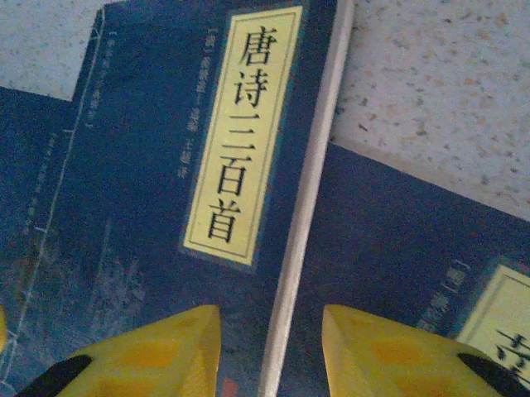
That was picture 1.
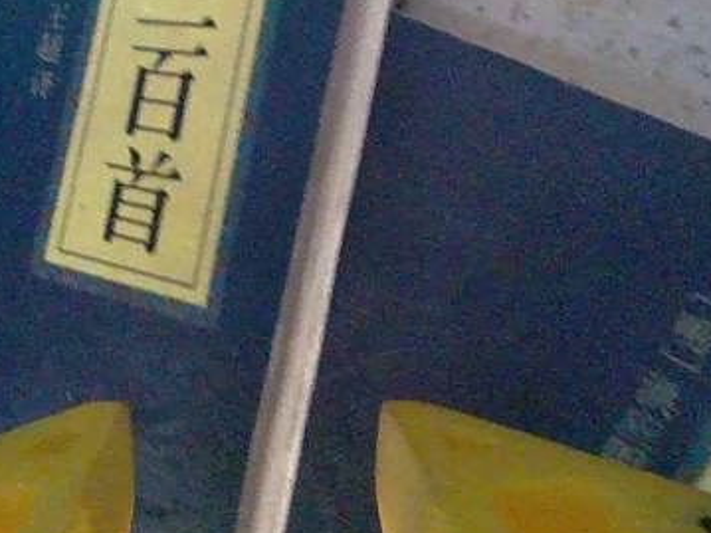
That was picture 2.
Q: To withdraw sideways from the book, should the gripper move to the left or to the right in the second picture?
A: Right.
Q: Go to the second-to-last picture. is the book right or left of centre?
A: Left.
